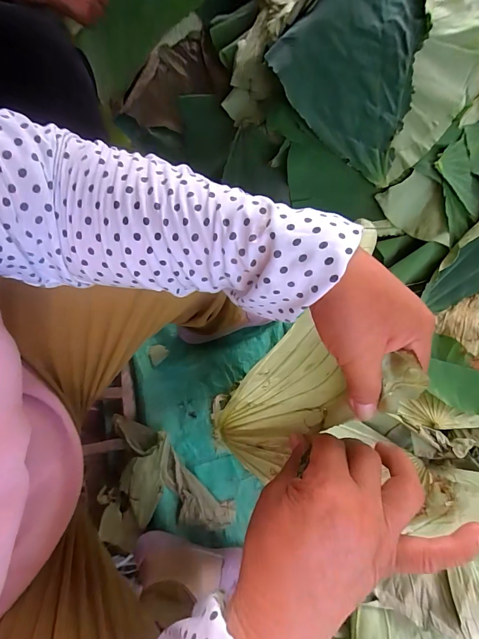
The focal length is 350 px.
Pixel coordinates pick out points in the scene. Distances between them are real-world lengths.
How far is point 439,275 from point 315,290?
2.042 ft

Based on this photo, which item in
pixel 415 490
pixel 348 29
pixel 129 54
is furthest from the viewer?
pixel 129 54

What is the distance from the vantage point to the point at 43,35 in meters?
0.47

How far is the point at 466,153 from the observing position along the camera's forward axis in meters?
0.66

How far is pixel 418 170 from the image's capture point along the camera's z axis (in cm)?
66.6

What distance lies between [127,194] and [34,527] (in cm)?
30.5

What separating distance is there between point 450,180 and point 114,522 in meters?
0.94

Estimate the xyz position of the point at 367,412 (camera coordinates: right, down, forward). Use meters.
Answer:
(0.095, 0.068, 0.250)

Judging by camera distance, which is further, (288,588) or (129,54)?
(129,54)

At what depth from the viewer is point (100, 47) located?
2.701 ft

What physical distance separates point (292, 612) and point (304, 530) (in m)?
0.04

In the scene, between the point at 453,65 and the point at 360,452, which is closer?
the point at 360,452

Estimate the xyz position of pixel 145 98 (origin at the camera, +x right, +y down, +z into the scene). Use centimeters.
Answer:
(-25.0, -60.0, 95.1)

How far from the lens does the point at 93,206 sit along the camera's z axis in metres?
0.25

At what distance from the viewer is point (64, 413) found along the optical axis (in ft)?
1.19

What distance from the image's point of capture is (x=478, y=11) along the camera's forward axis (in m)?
0.59

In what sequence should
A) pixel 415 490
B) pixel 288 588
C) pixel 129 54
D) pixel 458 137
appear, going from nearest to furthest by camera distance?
pixel 288 588, pixel 415 490, pixel 458 137, pixel 129 54

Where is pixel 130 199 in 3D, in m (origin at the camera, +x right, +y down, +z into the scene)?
(-0.073, -0.083, 0.241)

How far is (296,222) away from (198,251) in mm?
71

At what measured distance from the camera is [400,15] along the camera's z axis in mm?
571

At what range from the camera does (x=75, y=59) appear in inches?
19.50

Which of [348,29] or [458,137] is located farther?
[458,137]

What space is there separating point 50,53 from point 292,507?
63.5cm
